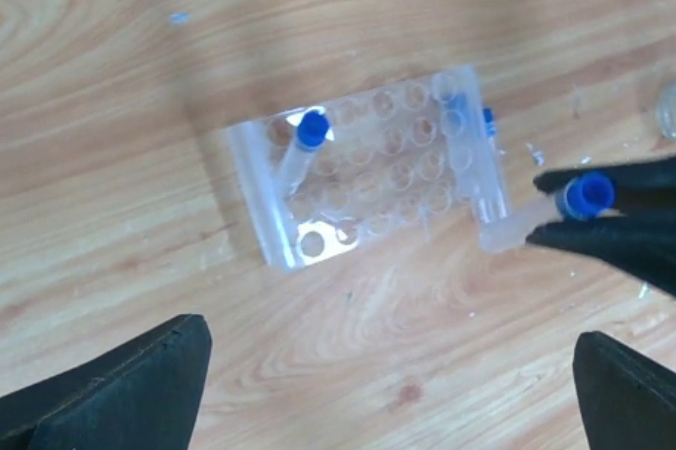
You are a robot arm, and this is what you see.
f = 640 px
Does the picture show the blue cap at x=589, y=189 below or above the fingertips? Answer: above
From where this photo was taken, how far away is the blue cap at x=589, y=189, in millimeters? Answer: 206
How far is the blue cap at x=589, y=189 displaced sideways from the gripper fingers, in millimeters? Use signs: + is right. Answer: 64
